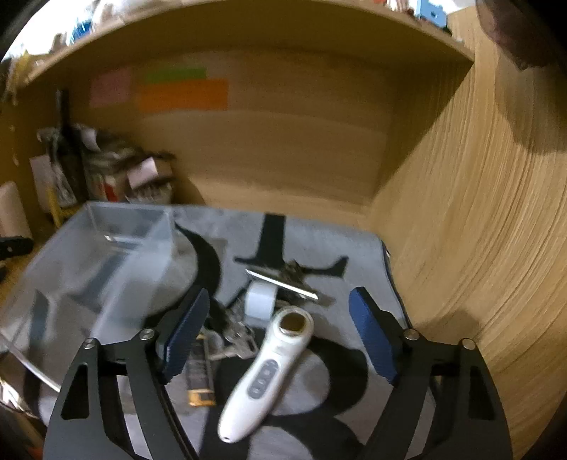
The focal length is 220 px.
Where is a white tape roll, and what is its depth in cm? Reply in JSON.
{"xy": [260, 294], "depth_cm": 23.0}
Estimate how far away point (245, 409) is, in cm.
13.6
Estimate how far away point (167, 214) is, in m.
0.266
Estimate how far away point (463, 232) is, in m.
0.169
